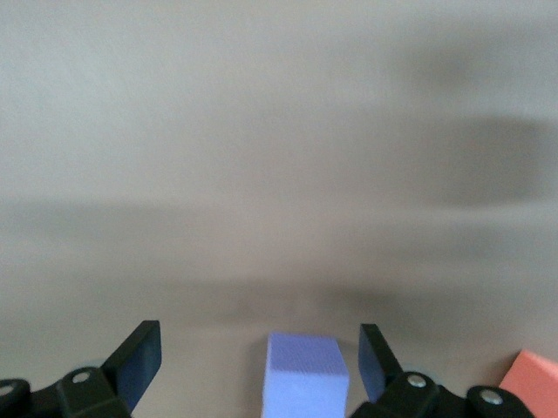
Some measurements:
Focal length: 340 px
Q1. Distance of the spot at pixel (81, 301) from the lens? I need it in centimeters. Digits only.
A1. 28.9

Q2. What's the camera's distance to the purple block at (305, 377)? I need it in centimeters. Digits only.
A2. 23.8

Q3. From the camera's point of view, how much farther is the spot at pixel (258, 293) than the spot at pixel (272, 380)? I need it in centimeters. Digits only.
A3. 5.2

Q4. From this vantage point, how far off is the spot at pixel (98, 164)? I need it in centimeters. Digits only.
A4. 26.8

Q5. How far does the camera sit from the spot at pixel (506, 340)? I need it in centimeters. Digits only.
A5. 30.5

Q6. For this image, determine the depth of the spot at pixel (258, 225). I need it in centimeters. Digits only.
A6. 28.0

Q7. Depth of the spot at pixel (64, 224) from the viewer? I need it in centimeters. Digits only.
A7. 27.6

